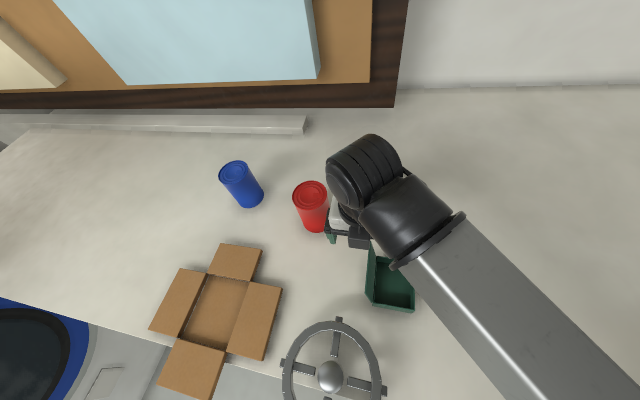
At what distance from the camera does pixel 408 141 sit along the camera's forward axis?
0.723 metres

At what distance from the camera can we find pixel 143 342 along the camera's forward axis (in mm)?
1148

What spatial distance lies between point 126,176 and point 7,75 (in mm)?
618

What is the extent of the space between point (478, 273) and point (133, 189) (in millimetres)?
989

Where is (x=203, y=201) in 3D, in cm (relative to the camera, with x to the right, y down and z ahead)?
(-36.5, 0.5, 71.2)

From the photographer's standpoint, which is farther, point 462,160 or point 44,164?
point 44,164

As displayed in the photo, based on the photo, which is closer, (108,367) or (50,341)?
(50,341)

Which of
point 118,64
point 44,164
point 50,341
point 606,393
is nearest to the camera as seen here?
point 606,393

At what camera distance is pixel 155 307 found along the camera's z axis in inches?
21.65

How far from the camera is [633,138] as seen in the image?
2.001ft

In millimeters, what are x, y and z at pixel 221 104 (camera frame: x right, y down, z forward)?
(-380, -368, 877)

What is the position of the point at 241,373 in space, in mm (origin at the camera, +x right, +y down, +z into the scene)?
(-403, 890, 1165)

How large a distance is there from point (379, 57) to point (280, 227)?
1.774 feet

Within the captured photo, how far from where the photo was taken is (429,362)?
0.418 m

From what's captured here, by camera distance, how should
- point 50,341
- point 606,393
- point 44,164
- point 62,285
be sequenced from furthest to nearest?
point 44,164
point 50,341
point 62,285
point 606,393

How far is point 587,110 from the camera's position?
68.5 cm

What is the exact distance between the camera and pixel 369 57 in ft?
2.009

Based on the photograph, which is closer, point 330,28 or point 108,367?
point 330,28

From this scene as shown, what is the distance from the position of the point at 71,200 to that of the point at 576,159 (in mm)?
1576

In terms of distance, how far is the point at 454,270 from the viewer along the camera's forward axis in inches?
7.57

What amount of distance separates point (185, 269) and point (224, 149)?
44.6 centimetres

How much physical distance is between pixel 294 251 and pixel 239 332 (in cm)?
20.6

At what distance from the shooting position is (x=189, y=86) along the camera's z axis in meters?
0.811
